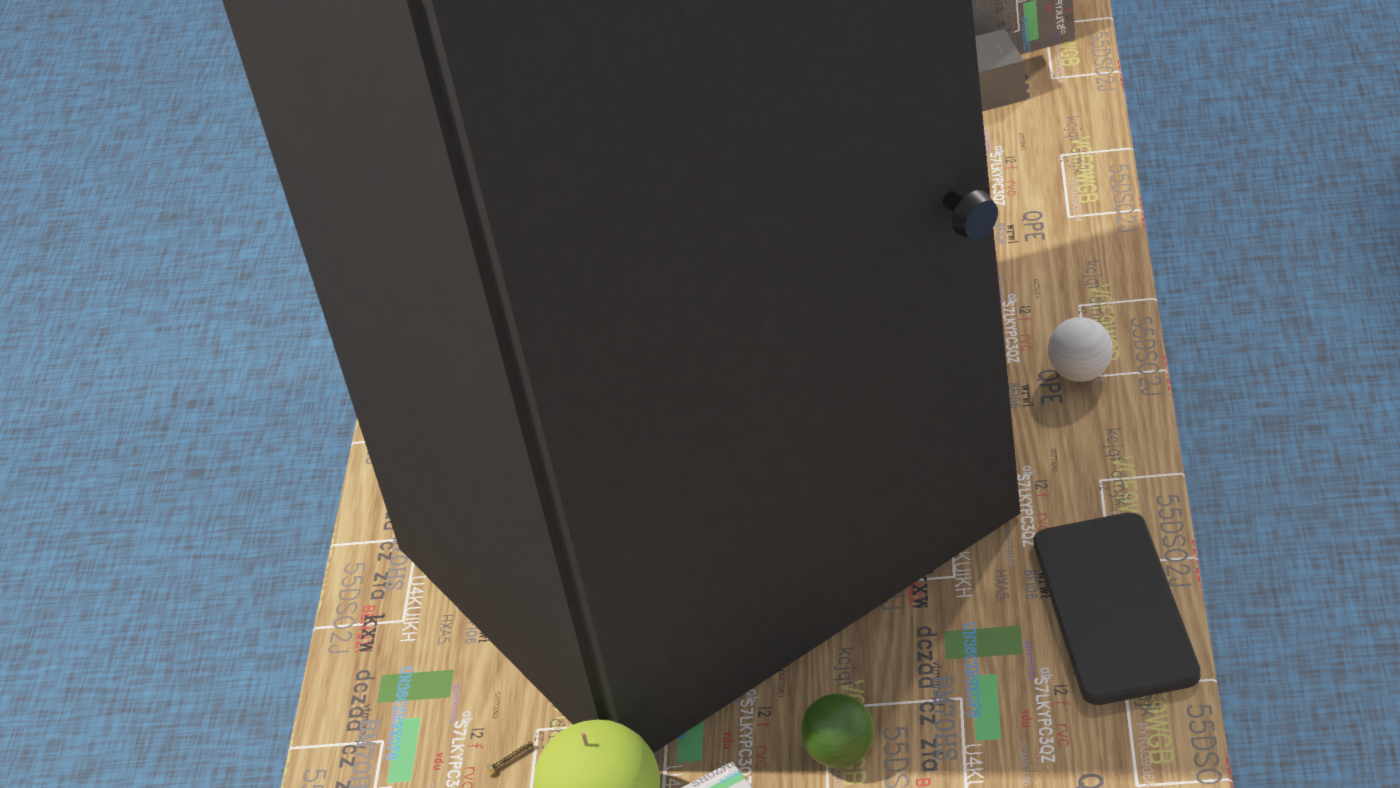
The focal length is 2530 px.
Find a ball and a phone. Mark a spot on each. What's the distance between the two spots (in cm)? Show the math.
Ball: pixel (837, 730), depth ~ 144.7 cm
Phone: pixel (1115, 609), depth ~ 152.4 cm
Gap across the image ~ 18.2 cm
Depth gap = 152.4 - 144.7 = 7.7 cm
Total distance = sqrt(gap across the image**2 + depth gap**2) = sqrt(18.2**2 + 7.7**2) = 19.8 cm
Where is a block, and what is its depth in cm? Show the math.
Pixel: (1000, 70)
Edge pixels: (997, 31), (1004, 105)
Apparent size = sqrt((1004 - 997)**2 + (105 - 31)**2) = 74 px
Real size ~ 5.8 cm
Distance from the camera = focal length * real size / apparent size = 2530 * 5.8 / 74 = 198.3 cm
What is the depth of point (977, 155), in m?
1.418
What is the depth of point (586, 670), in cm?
145.2
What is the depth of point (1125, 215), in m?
1.819
